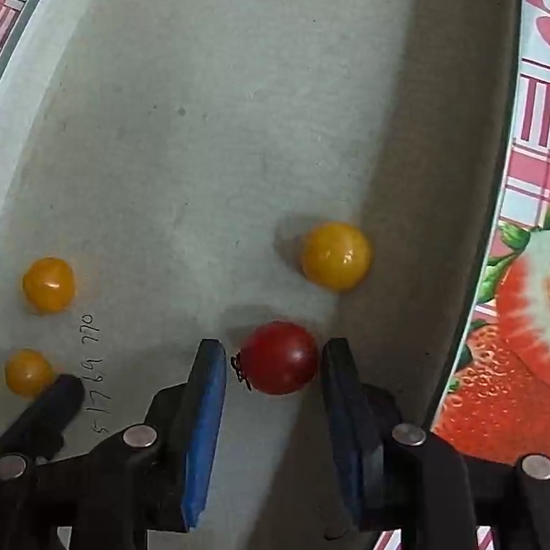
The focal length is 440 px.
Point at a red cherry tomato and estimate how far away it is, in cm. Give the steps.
Pixel: (280, 357)
Edge pixels: (246, 338), (312, 380)
Size in pixels = sqrt((312 - 246)**2 + (380 - 338)**2) = 78 px
True size ~ 2.2 cm
Depth = focal length * true size / size in pixels = 440 * 2.2 / 78 = 12.4 cm
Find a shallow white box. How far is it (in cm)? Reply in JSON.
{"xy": [247, 43], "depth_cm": 15.6}
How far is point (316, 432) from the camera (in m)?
0.126
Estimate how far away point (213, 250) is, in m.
0.146
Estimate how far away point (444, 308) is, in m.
0.118
